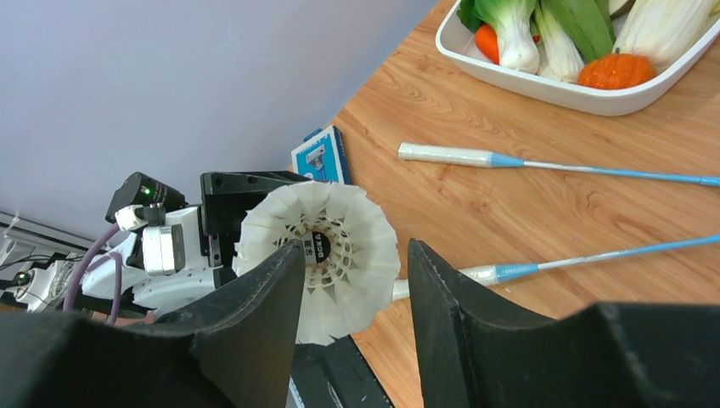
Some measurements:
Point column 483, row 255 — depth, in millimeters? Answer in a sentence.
In camera coordinates, point column 483, row 255 has a depth of 497mm.
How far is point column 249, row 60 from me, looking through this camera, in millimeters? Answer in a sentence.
The camera sees point column 249, row 60 at a depth of 708mm.
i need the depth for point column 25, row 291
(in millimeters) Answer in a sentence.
From the viewpoint of this photo, point column 25, row 291 is 1168mm away.
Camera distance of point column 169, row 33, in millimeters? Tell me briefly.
The scene depth at point column 169, row 33 is 620mm.
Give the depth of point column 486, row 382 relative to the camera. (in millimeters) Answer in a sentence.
Relative to the camera, point column 486, row 382 sits at a depth of 60mm.
